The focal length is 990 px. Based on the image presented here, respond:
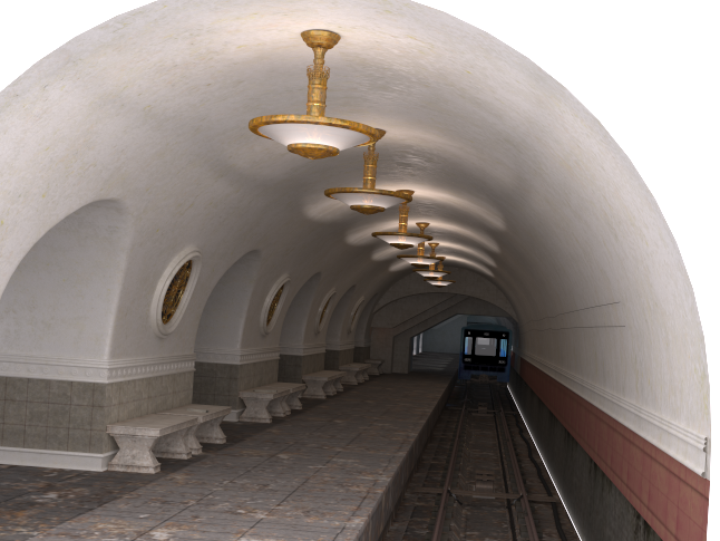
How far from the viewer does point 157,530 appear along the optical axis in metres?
8.18

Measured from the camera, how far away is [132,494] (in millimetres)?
9705

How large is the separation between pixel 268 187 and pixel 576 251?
4.30 metres

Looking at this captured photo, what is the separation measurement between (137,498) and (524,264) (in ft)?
35.3

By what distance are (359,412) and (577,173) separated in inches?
499

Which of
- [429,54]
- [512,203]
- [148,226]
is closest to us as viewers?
[429,54]

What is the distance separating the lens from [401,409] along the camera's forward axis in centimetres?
2118

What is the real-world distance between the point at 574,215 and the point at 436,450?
13.9 meters

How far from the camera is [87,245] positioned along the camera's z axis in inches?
424

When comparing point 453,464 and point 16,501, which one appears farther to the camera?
point 453,464

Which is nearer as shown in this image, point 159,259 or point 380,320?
point 159,259

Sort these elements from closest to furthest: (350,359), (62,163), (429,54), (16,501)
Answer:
(429,54), (62,163), (16,501), (350,359)

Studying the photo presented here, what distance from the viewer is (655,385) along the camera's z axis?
8012mm

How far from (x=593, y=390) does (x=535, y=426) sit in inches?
544

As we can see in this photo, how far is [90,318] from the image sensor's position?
437 inches

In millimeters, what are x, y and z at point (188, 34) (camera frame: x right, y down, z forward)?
(-1242, -1719, 7397)

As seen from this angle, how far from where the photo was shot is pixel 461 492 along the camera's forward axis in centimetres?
1745

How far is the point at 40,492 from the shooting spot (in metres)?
9.57

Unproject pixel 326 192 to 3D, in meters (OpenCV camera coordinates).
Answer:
(-0.38, -0.87, 11.17)

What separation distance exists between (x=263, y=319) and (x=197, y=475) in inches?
285

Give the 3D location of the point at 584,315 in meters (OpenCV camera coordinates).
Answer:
(2.94, 0.58, 12.78)

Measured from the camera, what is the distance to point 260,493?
33.3ft
